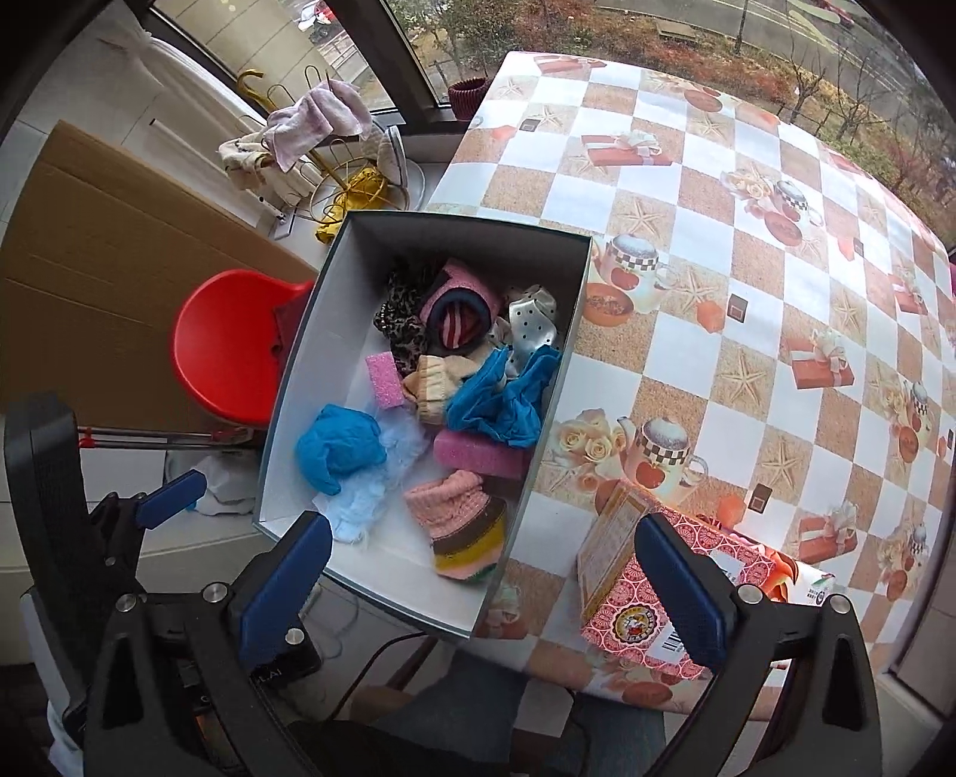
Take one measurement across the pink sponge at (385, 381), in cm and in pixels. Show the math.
True size ≈ 4.5 cm
Endpoints: (378, 354), (393, 406)
Apparent size = sqrt((393 - 378)^2 + (406 - 354)^2) = 54 px
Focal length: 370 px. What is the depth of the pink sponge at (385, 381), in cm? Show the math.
Distance from the camera = focal length * true size / apparent size = 370 * 4.5 / 54 = 30.8 cm
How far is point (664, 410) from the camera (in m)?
0.287
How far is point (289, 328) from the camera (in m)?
0.668
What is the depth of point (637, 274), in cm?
30.2
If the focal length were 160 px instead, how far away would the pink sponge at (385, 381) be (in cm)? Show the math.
Distance from the camera = focal length * true size / apparent size = 160 * 4.5 / 54 = 13.3 cm
